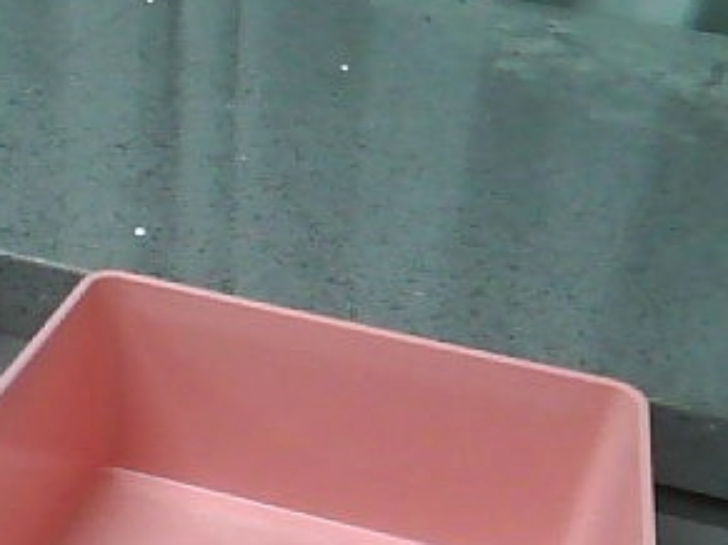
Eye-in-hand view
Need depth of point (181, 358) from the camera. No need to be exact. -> About 52 cm.
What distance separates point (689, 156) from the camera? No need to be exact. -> About 77 cm.
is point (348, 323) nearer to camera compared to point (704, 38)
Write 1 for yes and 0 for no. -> 1
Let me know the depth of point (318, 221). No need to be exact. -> About 61 cm.
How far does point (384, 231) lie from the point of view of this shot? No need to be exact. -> About 61 cm.
